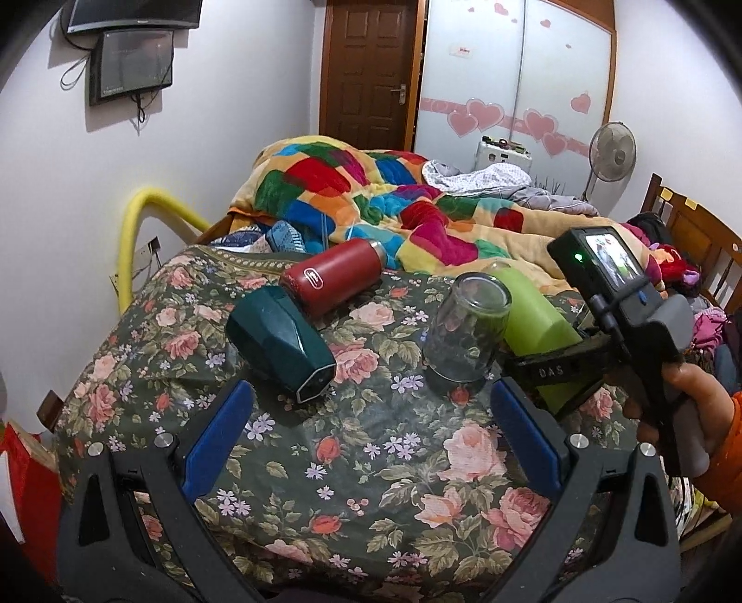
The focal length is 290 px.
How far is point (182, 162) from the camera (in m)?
1.029
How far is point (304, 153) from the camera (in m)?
0.720
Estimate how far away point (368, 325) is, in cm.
30.1
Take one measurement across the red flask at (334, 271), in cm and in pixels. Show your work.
Real span ≈ 5.6 cm
Opposite edges: (323, 252), (350, 298)
Apparent span = √((350 − 323)² + (298 − 252)²) = 53 px
